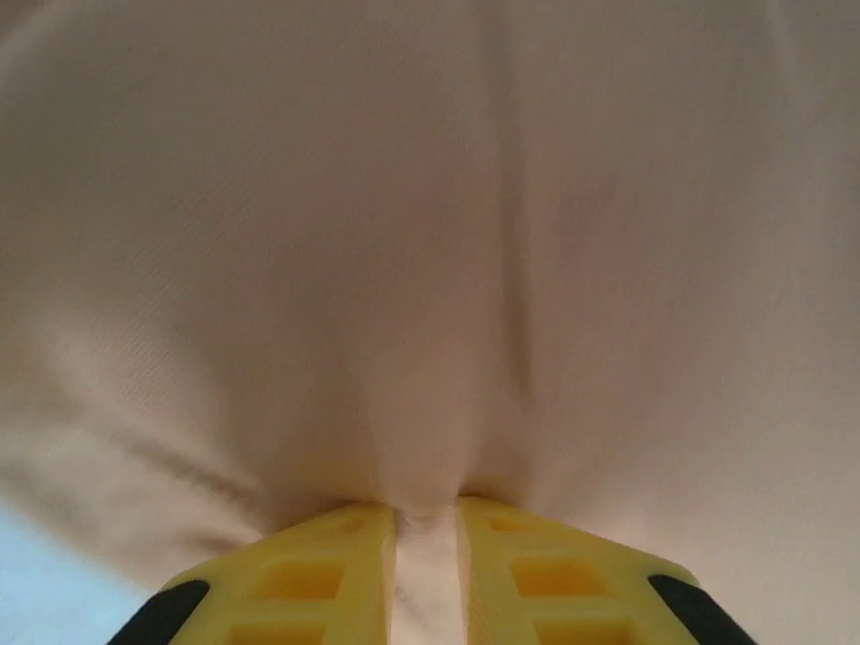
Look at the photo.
Measured at the fingertips, my distance to the tan cloth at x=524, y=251 is 2.0 inches.
